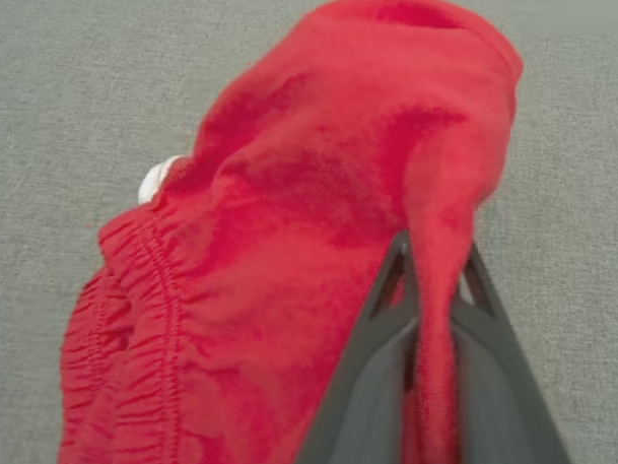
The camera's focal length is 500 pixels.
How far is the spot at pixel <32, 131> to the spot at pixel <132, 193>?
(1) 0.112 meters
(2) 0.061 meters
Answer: 2
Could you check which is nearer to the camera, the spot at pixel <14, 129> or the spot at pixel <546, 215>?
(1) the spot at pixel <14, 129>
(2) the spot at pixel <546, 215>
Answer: 2
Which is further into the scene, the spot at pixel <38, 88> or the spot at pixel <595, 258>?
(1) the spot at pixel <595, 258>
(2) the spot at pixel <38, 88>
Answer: 2
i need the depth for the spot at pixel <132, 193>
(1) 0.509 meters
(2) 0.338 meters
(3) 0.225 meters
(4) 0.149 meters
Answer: 3
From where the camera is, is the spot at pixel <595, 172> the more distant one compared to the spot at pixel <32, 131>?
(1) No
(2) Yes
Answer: 1
